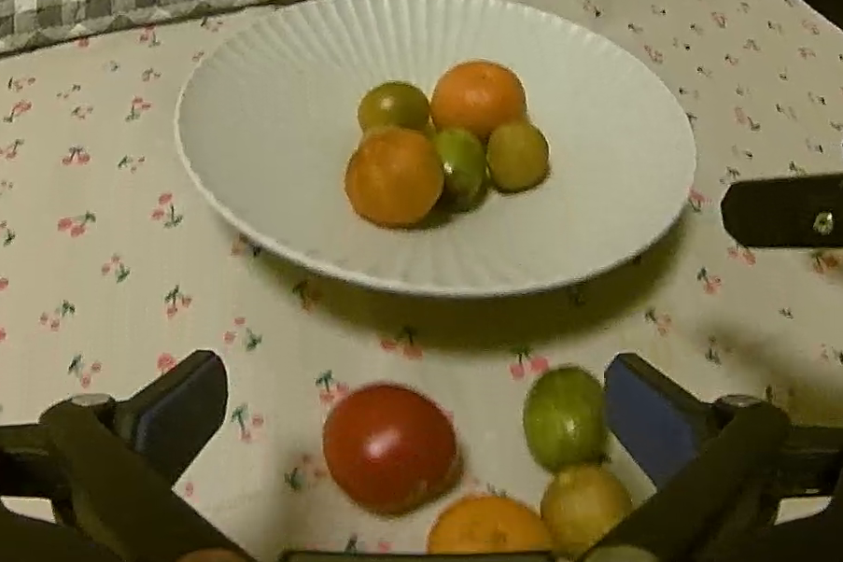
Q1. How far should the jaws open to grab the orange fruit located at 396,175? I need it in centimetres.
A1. Somewhere near 3.6 cm.

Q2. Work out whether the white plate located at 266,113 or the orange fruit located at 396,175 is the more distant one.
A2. The white plate is the farther one.

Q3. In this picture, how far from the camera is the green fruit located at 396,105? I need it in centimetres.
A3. Maybe 29.7 cm.

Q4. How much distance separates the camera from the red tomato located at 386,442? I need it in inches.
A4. Depth: 6.9 in.

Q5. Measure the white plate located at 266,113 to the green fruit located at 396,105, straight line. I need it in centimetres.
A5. Somewhere around 5.6 cm.

